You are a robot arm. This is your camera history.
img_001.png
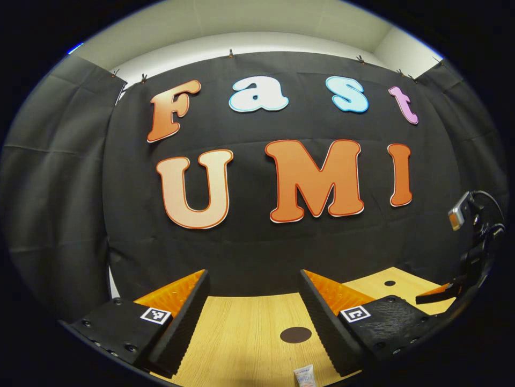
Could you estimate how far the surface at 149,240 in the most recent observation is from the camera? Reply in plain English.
28.8 inches from the camera.

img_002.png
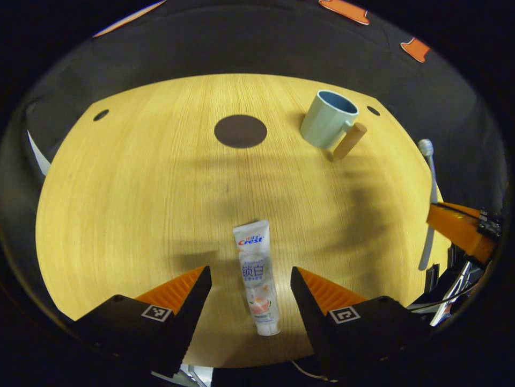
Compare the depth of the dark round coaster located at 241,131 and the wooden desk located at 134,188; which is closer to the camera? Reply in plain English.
Looks like the wooden desk.

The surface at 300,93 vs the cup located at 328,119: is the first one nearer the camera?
No.

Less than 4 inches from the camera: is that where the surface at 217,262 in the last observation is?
No.

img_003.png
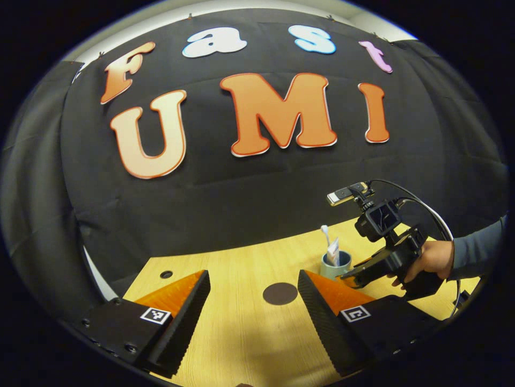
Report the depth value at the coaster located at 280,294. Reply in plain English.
Looks like 16.2 inches.

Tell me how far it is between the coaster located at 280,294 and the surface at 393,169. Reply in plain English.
Roughly 35.8 inches.

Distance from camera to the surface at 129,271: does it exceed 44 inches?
No.

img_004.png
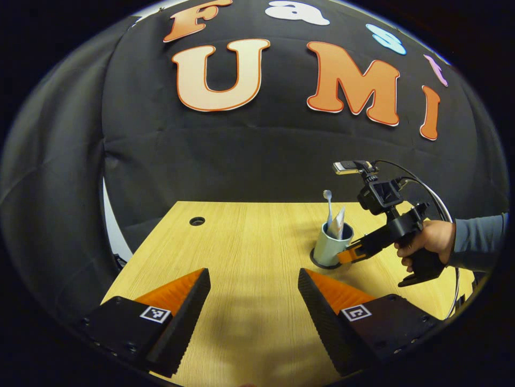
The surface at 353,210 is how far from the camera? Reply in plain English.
I'd estimate 25.7 inches.

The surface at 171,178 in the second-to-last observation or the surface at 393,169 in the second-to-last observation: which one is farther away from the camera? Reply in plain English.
The surface at 393,169 in the second-to-last observation is further away.

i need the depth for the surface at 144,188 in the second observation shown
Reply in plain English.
Maybe 8.6 inches.

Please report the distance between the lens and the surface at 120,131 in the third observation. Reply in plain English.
17.7 inches or so.

